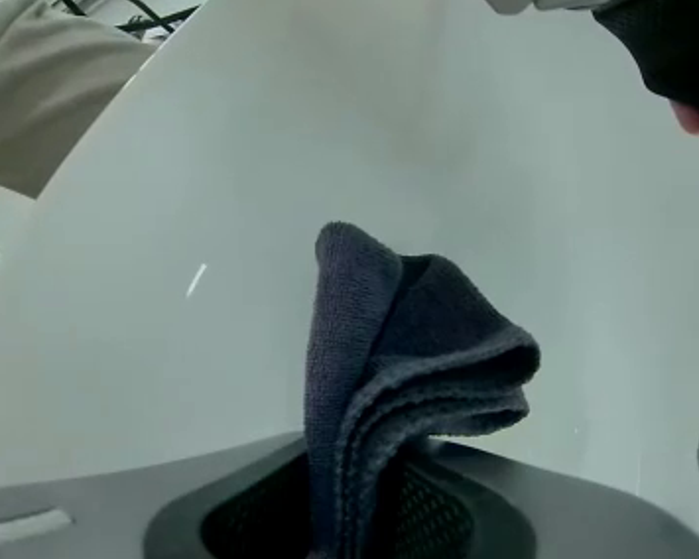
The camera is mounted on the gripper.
Prompt: What's the length of the vector from the folded dark blue cloth near (390, 357) to the spot at pixel (477, 315)?
Response: 3.6 cm

Prompt: Is distance camera to the spot at pixel (526, 302) smaller than 30 cm? Write 1 for yes and 0 for no.
Response: 1

Prompt: Could you estimate how far the folded dark blue cloth near (390, 357) is from the camera?
Response: 9.4 cm

Prompt: Checking: how far is the spot at pixel (422, 359) from the spot at pixel (150, 62)?
Response: 17.0 cm

Prompt: What is the distance between the camera and the spot at pixel (398, 378)?
Response: 8.5 cm

Prompt: Tell me the distance from the camera to the spot at pixel (477, 315).
Response: 10.2 cm

Prompt: What distance separates the spot at pixel (382, 341) from the camera?
Response: 9.8 cm

Prompt: What depth would a depth sensor at the camera report for the spot at pixel (420, 353)?
Response: 9.6 cm

